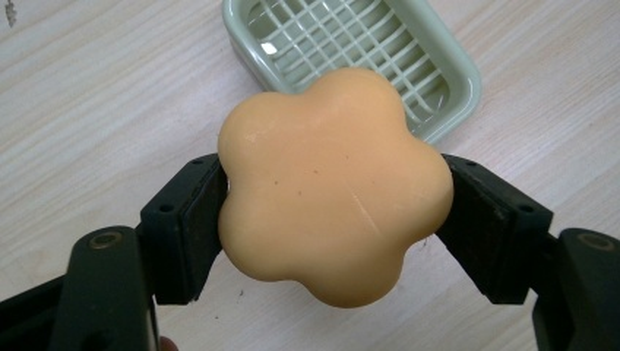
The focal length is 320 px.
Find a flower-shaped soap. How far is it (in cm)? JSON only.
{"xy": [341, 193], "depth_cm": 7.8}
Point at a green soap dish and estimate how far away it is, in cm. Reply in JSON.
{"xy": [297, 38], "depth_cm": 17.2}
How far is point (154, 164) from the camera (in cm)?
18.0
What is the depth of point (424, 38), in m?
0.16
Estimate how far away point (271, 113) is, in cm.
8.1
